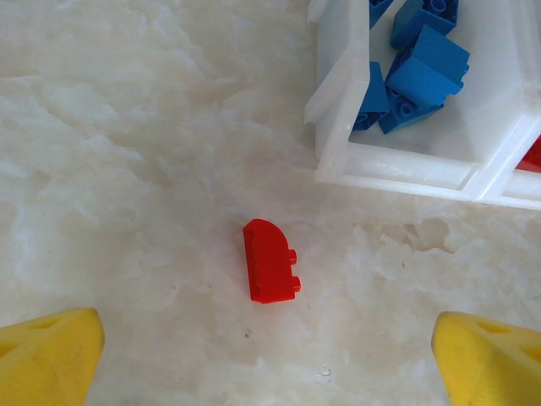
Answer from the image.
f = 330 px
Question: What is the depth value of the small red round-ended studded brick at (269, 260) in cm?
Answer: About 19 centimeters

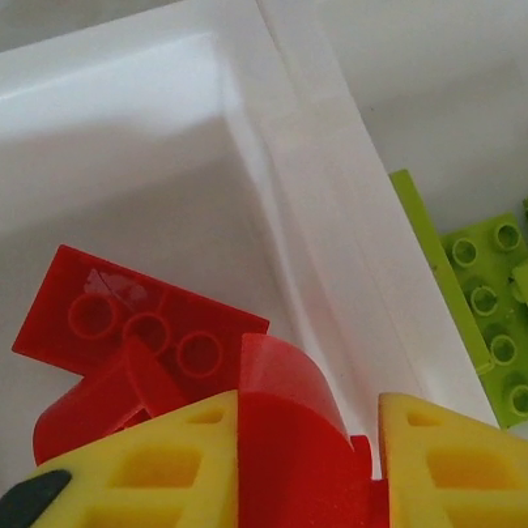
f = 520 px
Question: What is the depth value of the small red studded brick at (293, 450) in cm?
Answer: About 7 centimeters

